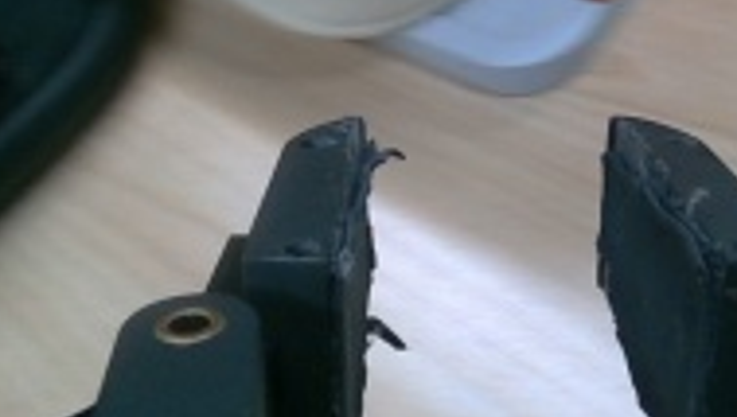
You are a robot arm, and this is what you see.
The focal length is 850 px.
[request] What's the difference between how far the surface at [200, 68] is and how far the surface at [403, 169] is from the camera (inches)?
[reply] 1.6
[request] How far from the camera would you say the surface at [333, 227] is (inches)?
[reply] 3.1
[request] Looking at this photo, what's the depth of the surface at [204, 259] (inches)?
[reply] 9.1
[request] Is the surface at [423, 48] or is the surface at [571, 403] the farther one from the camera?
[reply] surface at [423, 48]
